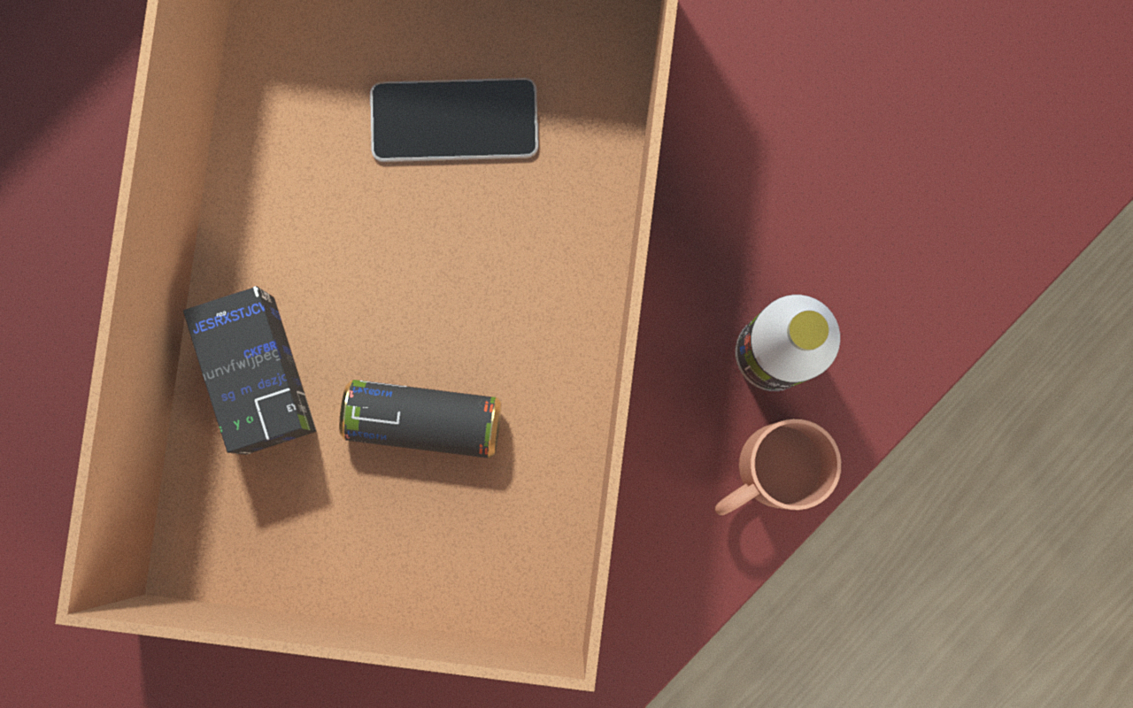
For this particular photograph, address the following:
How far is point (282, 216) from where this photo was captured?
1.426 metres

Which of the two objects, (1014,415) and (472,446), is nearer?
(472,446)

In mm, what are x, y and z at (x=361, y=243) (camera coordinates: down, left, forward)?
(-98, 182, 1424)

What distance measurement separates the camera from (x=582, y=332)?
4.649 ft

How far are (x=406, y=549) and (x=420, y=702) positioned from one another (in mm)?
133

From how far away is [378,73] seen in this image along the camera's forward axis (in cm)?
143.6

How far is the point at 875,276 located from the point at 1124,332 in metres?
0.967

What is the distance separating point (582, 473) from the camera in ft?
4.616

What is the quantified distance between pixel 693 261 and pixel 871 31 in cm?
26.4

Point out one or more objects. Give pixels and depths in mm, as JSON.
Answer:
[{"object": "phone", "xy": [454, 119], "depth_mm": 1424}, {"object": "box", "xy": [250, 371], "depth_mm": 1333}]

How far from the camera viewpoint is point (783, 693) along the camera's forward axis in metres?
2.206

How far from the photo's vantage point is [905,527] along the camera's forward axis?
2.224 m

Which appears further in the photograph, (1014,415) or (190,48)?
(1014,415)

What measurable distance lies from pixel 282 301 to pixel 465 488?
23.2 cm

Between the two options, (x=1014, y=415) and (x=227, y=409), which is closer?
(x=227, y=409)

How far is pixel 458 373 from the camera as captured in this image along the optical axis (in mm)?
1414

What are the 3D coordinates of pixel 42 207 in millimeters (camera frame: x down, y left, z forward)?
(-131, 467, 1430)

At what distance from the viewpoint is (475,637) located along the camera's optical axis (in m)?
1.382
